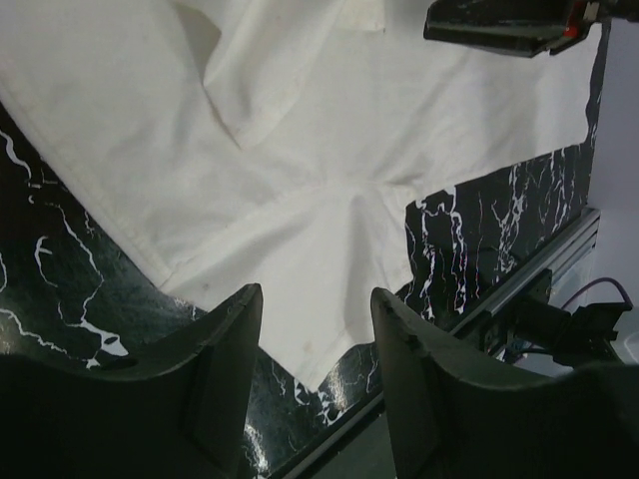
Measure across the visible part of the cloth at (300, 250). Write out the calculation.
Real size ≈ 26.9 cm
Opposite edges: (300, 25), (300, 380)
Apparent size = 380 - 25 = 355 px
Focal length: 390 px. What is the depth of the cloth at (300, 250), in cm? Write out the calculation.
Distance from the camera = focal length · real size / apparent size = 390 · 26.9 / 355 = 29.6 cm
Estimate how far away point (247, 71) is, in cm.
23.5
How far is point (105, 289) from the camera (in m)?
0.22
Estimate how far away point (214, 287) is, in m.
0.26
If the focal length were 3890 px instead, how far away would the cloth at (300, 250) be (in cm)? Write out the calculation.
Distance from the camera = focal length · real size / apparent size = 3890 · 26.9 / 355 = 294.8 cm
